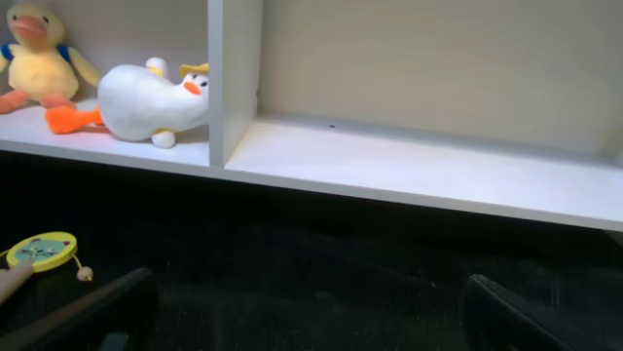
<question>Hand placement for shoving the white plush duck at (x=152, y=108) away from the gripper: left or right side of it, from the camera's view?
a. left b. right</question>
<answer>b</answer>
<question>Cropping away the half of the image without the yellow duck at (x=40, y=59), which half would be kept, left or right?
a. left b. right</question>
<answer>a</answer>
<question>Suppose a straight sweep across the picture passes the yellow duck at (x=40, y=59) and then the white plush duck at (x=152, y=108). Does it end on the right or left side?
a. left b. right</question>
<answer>b</answer>
